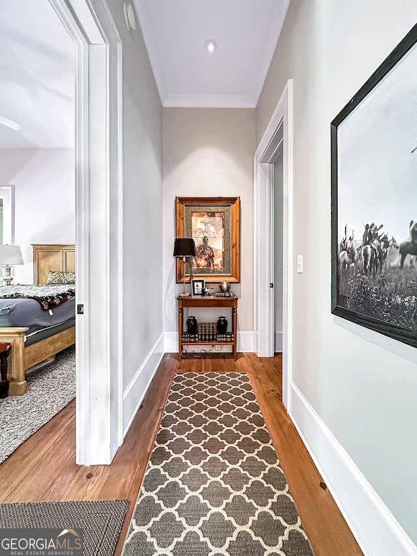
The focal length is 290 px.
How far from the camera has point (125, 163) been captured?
6.16ft

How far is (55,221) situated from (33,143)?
1.35m

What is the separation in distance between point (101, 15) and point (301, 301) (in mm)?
1876

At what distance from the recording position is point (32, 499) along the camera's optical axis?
1.32 meters

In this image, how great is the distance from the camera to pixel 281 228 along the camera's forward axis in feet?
11.4

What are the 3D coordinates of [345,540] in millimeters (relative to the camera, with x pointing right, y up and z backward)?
(531, -1017, -1124)

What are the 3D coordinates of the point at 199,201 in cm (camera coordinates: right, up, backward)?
(-11, 92, -347)

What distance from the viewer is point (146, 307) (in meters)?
2.58

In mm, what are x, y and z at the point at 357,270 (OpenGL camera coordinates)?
(602, 29, -1175)

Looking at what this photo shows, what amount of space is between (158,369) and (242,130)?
291 cm

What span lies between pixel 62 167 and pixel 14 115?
3.90ft

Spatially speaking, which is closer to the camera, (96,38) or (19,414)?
(96,38)

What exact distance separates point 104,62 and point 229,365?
2.71 meters

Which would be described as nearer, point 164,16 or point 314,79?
point 314,79

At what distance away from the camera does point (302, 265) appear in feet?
6.05

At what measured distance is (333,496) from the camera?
1.33m

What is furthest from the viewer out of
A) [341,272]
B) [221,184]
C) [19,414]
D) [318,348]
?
[221,184]

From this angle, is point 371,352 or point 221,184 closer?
point 371,352

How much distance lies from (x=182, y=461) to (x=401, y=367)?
125cm

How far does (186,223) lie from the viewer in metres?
3.50

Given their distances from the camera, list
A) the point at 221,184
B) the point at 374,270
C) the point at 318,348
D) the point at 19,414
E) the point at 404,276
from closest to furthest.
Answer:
the point at 404,276 < the point at 374,270 < the point at 318,348 < the point at 19,414 < the point at 221,184

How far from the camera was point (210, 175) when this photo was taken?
3.48 metres

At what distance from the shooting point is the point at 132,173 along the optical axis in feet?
6.79
